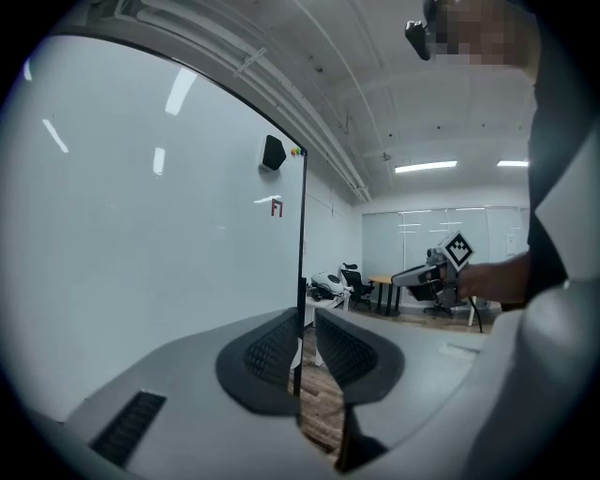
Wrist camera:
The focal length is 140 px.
<question>What distance separates point [317, 187] from the camera?</question>
<answer>approximately 97.3 inches</answer>
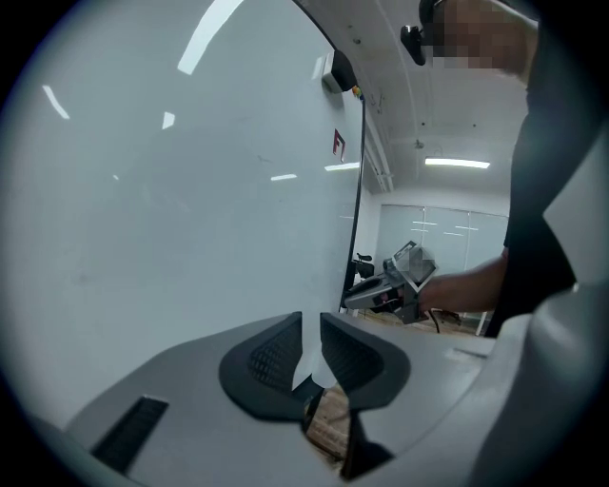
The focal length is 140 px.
<question>What distance separates point [259, 228] from the camera?</question>
<answer>approximately 5.8 inches</answer>
